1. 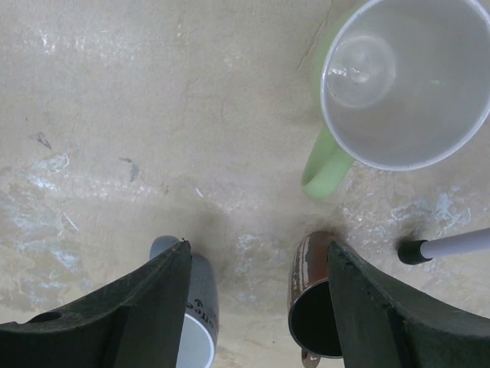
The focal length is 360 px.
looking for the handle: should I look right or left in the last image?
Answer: right
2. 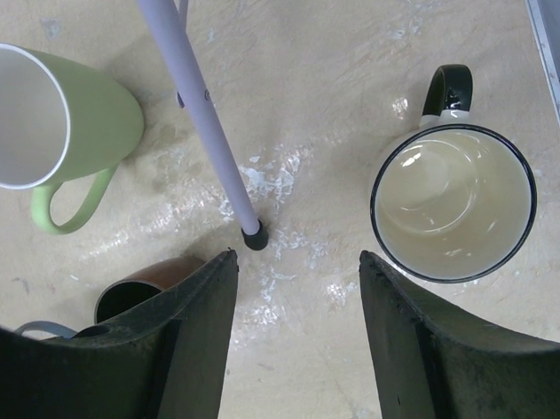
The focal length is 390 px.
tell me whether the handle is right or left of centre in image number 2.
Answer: right
